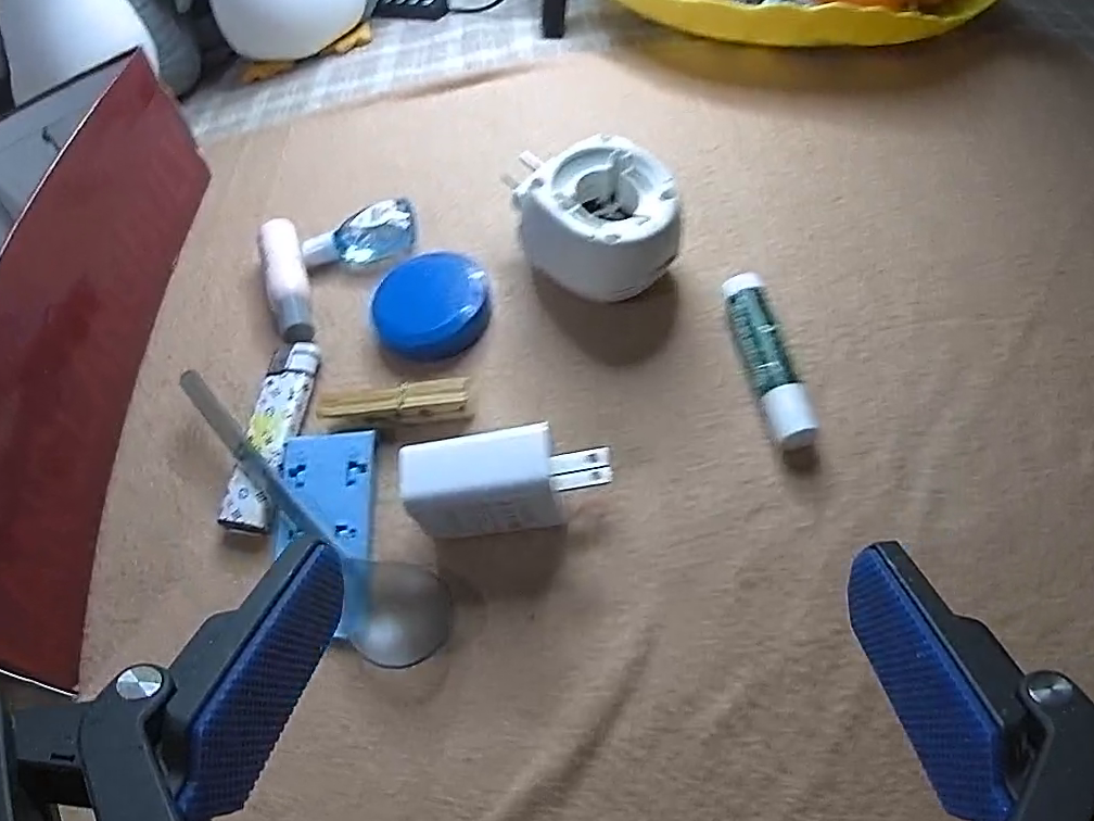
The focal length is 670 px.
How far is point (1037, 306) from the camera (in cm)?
25.6
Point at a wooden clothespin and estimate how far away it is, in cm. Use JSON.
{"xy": [397, 403], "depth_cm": 24.3}
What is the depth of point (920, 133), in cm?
32.7
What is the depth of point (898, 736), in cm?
17.0
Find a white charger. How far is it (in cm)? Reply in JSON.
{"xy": [482, 491], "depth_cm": 19.8}
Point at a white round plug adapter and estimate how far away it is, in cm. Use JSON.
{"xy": [603, 229], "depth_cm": 24.0}
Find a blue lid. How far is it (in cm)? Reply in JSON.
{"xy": [433, 303], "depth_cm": 26.8}
